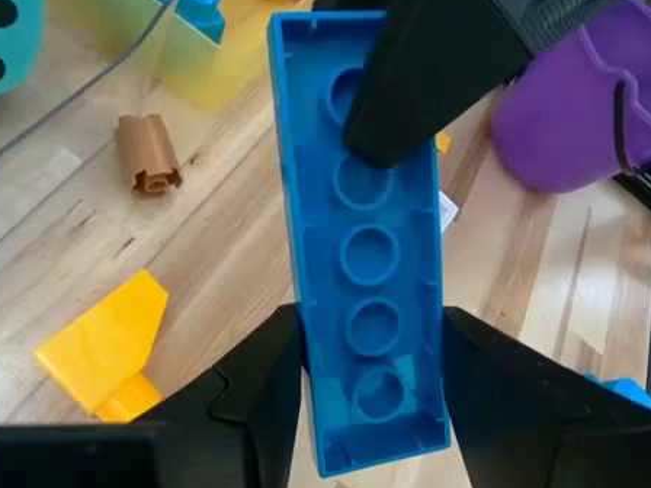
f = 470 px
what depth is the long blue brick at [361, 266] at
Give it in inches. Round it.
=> 4 in.
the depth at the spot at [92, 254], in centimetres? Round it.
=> 27 cm.
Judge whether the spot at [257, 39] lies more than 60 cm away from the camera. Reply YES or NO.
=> NO.
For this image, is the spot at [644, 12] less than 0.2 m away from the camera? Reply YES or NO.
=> NO.
